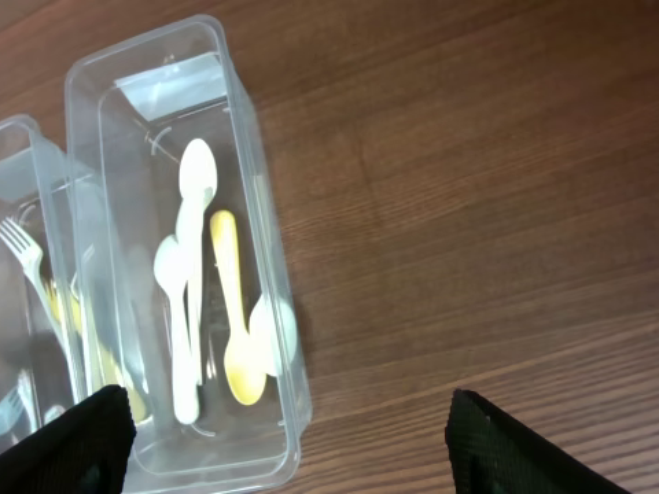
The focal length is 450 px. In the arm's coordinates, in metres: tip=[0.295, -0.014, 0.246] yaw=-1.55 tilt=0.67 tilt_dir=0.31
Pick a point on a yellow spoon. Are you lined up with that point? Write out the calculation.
Yellow spoon: at (245, 372)
Going straight down, the gripper lands at: (364, 358)
Offset right in the picture ≈ -0.092 m
Offset up in the picture ≈ -0.011 m
Picture right, in the arm's axes = (cos(yaw), sin(yaw)) = (cos(-1.55), sin(-1.55)) = (0.021, -1.000)
Picture up, in the arm's axes = (-sin(yaw), cos(yaw)) = (1.000, 0.021)
Move = offset right · picture right + offset up · picture up = -0.092 · (0.021, -1.000) + (-0.011) · (1.000, 0.021) = (-0.013, 0.092) m
Goal = tip + move = (0.295, -0.014) + (-0.013, 0.092) = (0.282, 0.078) m
Length of the move = √((-0.013)² + 0.092²) = 0.093 m
Lined up (within 0.02 m)? 0.093 ≥ 0.02, so no
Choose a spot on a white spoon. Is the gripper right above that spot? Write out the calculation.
White spoon: at (172, 262)
Going straight down, the gripper lands at: (364, 358)
Offset right in the picture ≈ -0.163 m
Offset up in the picture ≈ 0.079 m
Picture right, in the arm's axes = (cos(yaw), sin(yaw)) = (cos(-1.55), sin(-1.55)) = (0.021, -1.000)
Picture up, in the arm's axes = (-sin(yaw), cos(yaw)) = (1.000, 0.021)
Move = offset right · picture right + offset up · picture up = -0.163 · (0.021, -1.000) + 0.079 · (1.000, 0.021) = (0.076, 0.165) m
Goal = tip + move = (0.295, -0.014) + (0.076, 0.165) = (0.371, 0.151) m
Length of the move = √(0.076² + 0.165²) = 0.182 m
Lined up (within 0.02 m)? 0.182 ≥ 0.02, so no
